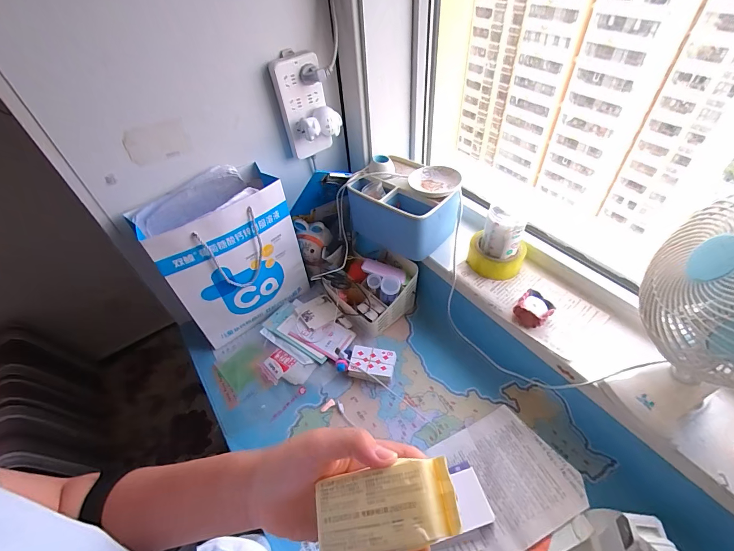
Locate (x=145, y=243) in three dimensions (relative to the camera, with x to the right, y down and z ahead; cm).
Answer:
(-35.8, -5.2, 56.3)

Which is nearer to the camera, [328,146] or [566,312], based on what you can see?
[566,312]

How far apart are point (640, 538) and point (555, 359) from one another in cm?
23.2

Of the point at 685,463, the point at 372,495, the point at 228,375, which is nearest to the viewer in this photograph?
the point at 372,495

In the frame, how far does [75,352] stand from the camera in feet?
4.587

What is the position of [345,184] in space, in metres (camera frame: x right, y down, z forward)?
(-0.044, -0.189, 0.725)

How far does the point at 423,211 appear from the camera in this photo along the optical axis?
2.105 ft

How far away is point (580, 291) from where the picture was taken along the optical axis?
2.066 ft

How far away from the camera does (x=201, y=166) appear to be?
0.638 meters

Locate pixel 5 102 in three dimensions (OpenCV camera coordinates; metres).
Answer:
(-0.492, -0.236, 0.475)

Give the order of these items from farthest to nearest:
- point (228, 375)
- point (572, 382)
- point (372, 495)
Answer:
point (228, 375)
point (572, 382)
point (372, 495)

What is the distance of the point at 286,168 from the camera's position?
0.778 metres

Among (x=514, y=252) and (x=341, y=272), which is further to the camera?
(x=341, y=272)

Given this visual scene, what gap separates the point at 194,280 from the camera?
0.646 m

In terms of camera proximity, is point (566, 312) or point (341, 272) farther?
point (341, 272)

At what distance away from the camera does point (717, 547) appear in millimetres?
465

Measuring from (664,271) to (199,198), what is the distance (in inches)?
28.34

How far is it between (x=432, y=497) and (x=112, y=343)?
1.845 m

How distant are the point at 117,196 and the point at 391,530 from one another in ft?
2.151

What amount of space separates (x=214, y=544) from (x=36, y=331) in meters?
1.401

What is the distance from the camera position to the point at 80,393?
4.169 ft

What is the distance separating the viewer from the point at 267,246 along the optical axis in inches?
27.58

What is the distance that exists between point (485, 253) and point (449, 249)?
4.13 inches
